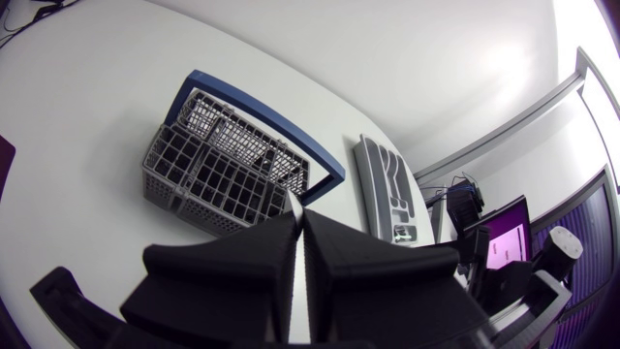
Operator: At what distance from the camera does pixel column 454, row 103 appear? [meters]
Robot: roughly 0.857 metres
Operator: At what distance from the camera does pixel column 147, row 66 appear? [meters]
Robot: roughly 0.365 metres
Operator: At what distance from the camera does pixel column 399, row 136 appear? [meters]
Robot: roughly 1.084 metres
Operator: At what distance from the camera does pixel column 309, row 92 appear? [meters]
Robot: roughly 0.713 metres
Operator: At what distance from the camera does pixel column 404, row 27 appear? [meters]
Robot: roughly 0.575 metres
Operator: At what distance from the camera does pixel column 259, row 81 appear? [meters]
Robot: roughly 0.575 metres
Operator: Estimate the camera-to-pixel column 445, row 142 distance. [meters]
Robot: roughly 1.134 metres
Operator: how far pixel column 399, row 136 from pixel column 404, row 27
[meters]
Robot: roughly 0.626 metres
